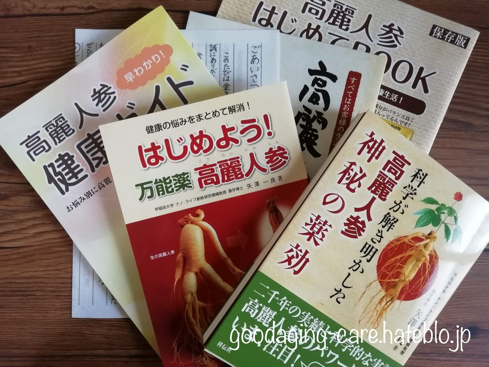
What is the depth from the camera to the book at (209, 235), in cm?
25.7
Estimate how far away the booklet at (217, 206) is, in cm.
25.7
